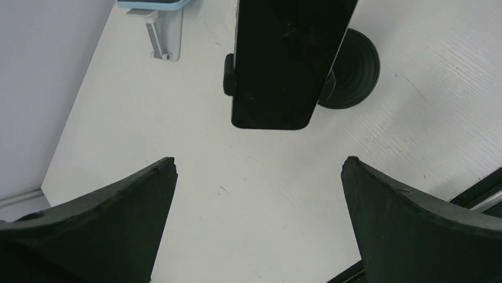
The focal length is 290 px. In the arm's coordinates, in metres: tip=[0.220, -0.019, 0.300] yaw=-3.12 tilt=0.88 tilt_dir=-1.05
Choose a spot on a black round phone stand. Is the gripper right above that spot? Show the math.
Black round phone stand: pixel (352, 79)
Spot straight below the gripper: (365, 114)
Error right in the picture ≈ -0.018 m
Error up in the picture ≈ 0.049 m
Picture right, in the arm's axes = (cos(yaw), sin(yaw)) = (cos(-3.12), sin(-3.12)) = (-1.000, -0.022)
Picture up, in the arm's axes = (-sin(yaw), cos(yaw)) = (0.022, -1.000)
Move = error right * picture right + error up * picture up = -0.018 * (-1.000, -0.022) + 0.049 * (0.022, -1.000) = (0.019, -0.049) m
New position = tip + move = (0.220, -0.019) + (0.019, -0.049) = (0.239, -0.068) m
Distance to move = sqrt(0.019^2 + (-0.049)^2) = 0.053 m
Lined up (within 0.02 m)? 0.053 >= 0.02, so no
